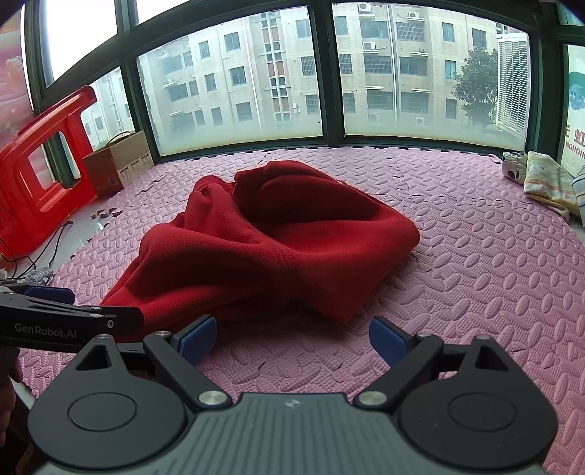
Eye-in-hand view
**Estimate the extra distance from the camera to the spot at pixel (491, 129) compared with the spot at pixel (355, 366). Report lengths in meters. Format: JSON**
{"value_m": 0.372}

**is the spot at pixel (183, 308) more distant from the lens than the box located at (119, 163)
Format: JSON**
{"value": false}

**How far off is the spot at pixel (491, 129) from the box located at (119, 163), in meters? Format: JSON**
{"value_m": 1.056}

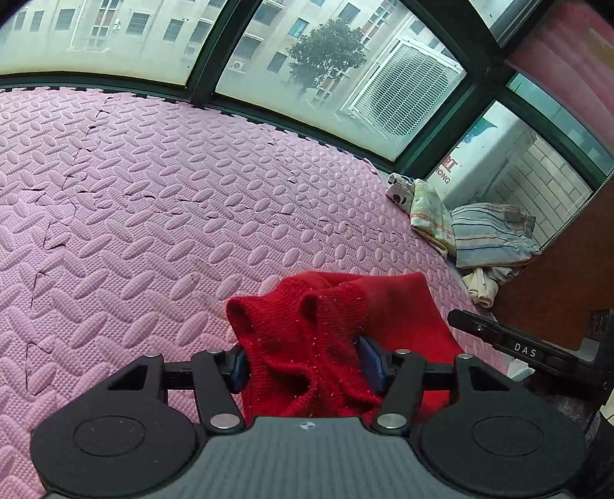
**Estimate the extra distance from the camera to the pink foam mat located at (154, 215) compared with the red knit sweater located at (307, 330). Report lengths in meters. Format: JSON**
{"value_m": 0.087}

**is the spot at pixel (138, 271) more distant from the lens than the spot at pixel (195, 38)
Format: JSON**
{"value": false}

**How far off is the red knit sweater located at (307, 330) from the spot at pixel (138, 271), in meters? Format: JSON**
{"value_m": 0.140}

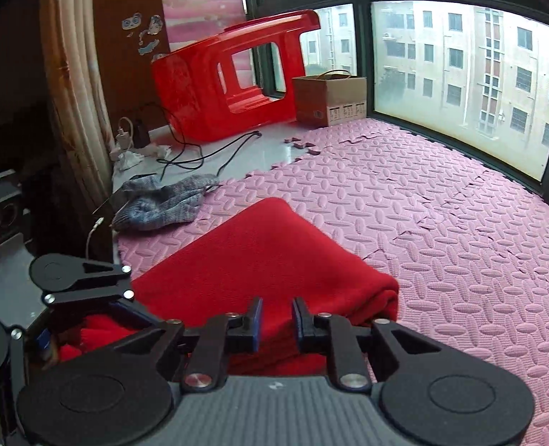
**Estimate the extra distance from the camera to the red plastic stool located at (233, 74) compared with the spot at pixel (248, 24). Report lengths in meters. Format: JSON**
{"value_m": 0.278}

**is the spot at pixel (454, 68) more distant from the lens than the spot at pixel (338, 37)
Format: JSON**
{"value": false}

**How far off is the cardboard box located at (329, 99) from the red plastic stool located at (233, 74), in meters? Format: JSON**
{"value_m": 0.515}

